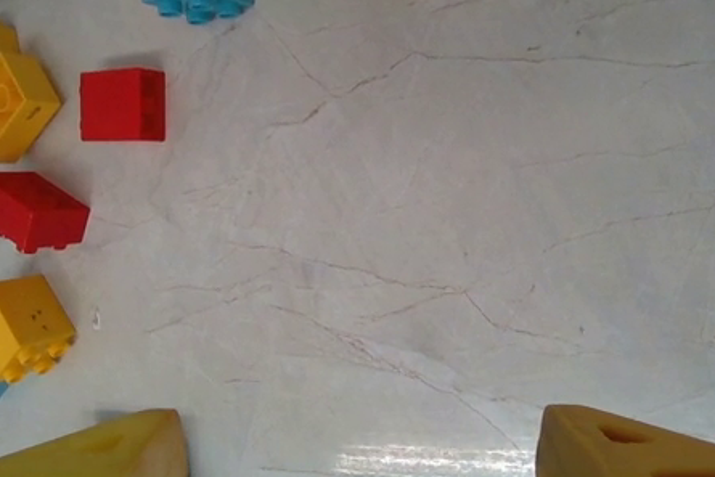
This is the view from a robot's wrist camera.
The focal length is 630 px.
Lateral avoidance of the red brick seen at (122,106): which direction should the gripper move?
right
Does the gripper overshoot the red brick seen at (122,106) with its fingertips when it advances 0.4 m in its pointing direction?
yes
